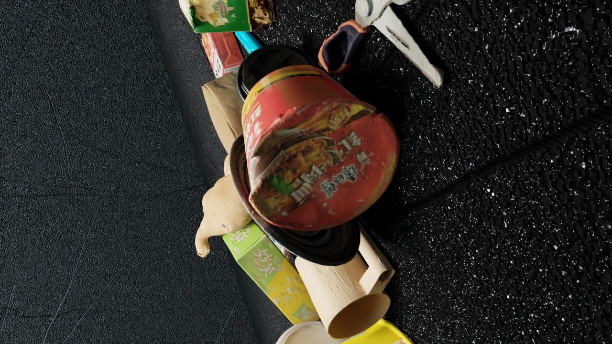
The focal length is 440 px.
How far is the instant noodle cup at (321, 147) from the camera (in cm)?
41.3
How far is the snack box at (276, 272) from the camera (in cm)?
83.6
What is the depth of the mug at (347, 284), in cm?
53.5
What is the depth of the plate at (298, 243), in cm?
47.5
